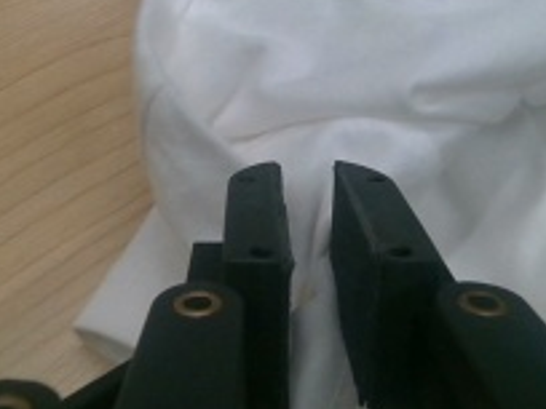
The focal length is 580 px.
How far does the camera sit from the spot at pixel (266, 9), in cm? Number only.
18

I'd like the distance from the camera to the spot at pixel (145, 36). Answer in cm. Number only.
18

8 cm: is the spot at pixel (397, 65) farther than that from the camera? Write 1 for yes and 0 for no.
1

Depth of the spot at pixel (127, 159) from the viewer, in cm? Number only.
17

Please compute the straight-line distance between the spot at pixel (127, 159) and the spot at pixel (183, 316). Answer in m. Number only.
0.11

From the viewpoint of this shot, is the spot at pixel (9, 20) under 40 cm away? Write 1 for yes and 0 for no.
1

